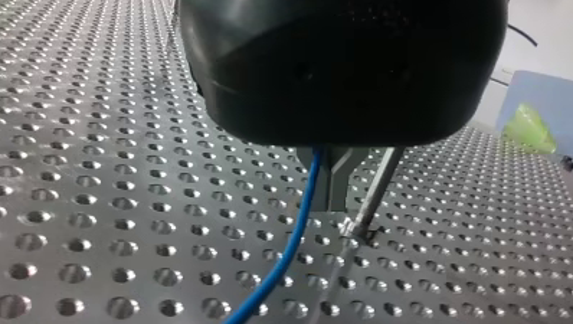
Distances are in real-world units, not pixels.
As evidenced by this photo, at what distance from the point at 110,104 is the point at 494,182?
0.30m

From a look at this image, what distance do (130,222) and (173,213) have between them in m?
0.02

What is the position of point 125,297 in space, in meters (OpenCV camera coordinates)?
(-0.049, 0.042, 0.134)

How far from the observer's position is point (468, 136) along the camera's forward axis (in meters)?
0.50

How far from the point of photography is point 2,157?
0.592 ft

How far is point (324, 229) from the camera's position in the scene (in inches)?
8.22

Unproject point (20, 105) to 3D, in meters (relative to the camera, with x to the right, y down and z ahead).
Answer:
(-0.134, -0.028, 0.226)

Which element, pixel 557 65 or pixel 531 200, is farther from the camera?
pixel 557 65

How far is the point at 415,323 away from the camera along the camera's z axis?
0.543ft

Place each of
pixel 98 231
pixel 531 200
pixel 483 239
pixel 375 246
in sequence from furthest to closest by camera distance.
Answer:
1. pixel 531 200
2. pixel 483 239
3. pixel 375 246
4. pixel 98 231

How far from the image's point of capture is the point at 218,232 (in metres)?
0.18

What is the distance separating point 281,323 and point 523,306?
0.418ft

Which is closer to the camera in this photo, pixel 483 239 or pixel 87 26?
pixel 483 239

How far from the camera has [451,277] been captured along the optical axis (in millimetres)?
205

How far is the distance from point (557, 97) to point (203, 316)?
3.079 ft

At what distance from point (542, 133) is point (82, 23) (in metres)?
0.58

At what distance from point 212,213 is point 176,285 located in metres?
0.05

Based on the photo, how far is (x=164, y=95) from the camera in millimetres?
306

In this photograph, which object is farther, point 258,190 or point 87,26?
point 87,26

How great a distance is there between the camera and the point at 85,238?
0.501ft

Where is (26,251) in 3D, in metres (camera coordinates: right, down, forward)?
(-0.082, 0.028, 0.139)

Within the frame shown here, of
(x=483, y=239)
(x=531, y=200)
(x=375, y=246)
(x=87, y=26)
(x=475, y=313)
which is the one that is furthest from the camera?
(x=87, y=26)

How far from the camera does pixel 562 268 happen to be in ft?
0.83
